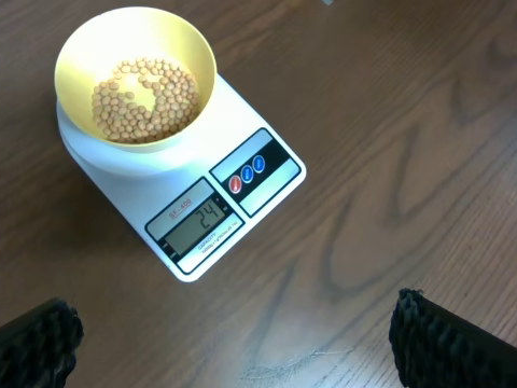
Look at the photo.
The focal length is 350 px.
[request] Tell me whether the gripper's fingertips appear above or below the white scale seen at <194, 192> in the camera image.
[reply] Below
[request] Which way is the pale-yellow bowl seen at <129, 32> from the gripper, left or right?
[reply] Left
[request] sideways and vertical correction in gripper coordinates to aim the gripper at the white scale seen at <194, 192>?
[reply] Left by 0.036 metres, down by 0.060 metres
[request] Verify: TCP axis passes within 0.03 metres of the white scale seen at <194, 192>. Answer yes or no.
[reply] No
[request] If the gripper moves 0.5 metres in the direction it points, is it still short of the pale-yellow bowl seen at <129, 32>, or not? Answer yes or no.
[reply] No
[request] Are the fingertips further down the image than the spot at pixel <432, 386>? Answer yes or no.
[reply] No
